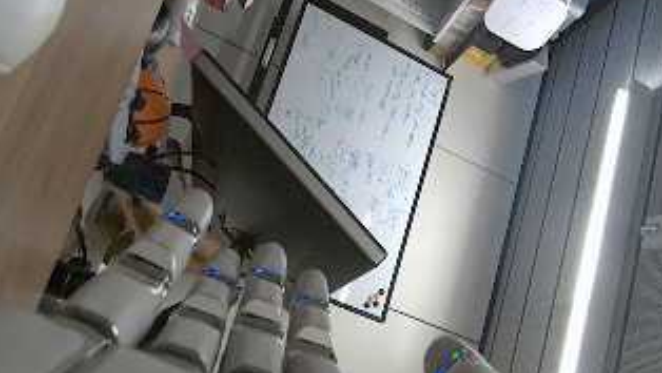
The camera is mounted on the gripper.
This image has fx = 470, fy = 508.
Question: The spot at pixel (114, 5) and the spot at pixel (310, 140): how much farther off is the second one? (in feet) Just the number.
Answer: 5.8

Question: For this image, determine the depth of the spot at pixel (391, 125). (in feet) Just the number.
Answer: 7.4

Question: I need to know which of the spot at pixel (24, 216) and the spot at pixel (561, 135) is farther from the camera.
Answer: spot at pixel (561, 135)

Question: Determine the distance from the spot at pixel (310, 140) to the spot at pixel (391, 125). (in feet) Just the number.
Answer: 1.3

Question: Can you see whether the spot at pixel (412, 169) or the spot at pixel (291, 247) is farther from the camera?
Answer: spot at pixel (412, 169)

